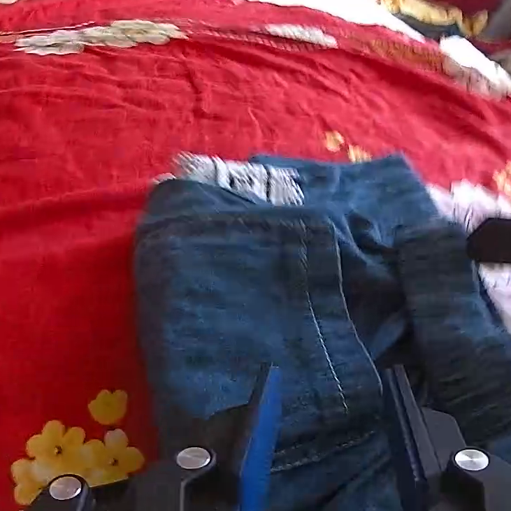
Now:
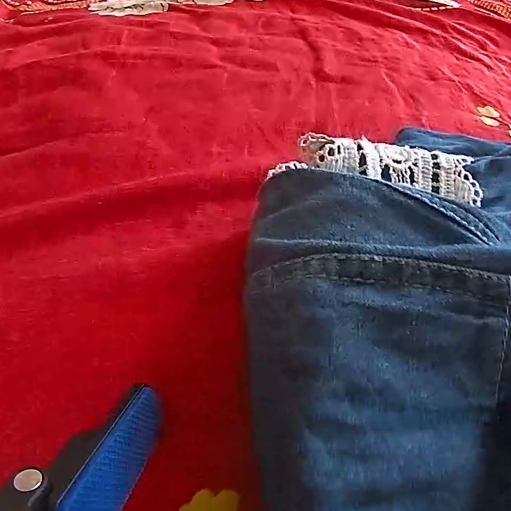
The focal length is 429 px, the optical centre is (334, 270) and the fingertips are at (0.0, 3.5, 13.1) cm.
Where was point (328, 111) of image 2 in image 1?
[201, 143]
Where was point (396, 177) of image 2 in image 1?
[239, 184]
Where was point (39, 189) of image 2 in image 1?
out of view
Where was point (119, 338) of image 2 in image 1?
[47, 300]
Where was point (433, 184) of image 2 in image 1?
[266, 189]
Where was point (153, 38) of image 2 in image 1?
[71, 79]
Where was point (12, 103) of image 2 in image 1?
out of view
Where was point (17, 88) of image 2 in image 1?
out of view
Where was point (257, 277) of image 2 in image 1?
[138, 249]
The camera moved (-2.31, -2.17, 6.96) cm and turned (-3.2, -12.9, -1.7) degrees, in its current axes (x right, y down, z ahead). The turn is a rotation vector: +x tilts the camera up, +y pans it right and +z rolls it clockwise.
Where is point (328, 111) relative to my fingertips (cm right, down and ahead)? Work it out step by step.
Same point in image 1: (201, 143)
Lens distortion: too large to triangulate
Depth ~ 22.3 cm
Right of the camera ~ -0.3 cm
Down from the camera ~ -8.7 cm
Offset = (right, down, depth) - fingertips = (-0.3, -8.7, 22.3) - (0.0, 3.5, 13.1) = (-0.3, -12.2, 9.2) cm
Between the fingers? no
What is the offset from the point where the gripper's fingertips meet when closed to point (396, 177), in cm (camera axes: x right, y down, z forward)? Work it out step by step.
Same point in image 1: (239, 184)
Lens distortion: too large to triangulate
Depth ~ 14.7 cm
Right of the camera = (x - centre x) * depth / focal length = (396 - 334) * 14.7 / 429 = 2.1 cm
Down from the camera = (y - centre y) * depth / focal length = (177 - 270) * 14.7 / 429 = -3.2 cm
Offset = (right, down, depth) - fingertips = (2.1, -3.2, 14.7) - (0.0, 3.5, 13.1) = (2.1, -6.7, 1.6) cm
Between the fingers? no
